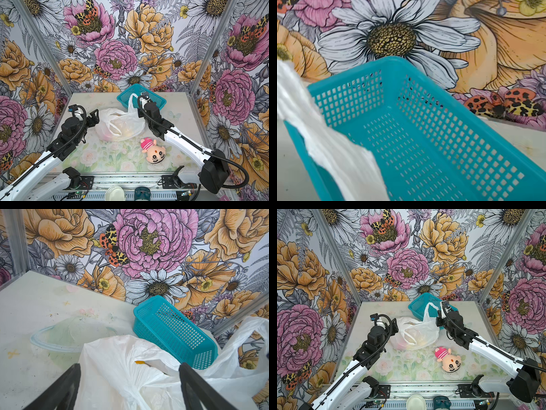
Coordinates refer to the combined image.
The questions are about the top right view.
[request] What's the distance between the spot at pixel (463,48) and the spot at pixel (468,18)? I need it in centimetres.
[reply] 5.9
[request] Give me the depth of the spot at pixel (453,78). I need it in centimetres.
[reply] 55.1
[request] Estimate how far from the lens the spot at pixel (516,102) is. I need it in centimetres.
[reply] 57.1
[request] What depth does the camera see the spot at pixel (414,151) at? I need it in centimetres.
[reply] 47.9
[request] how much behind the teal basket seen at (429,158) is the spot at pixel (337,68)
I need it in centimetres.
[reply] 10.1
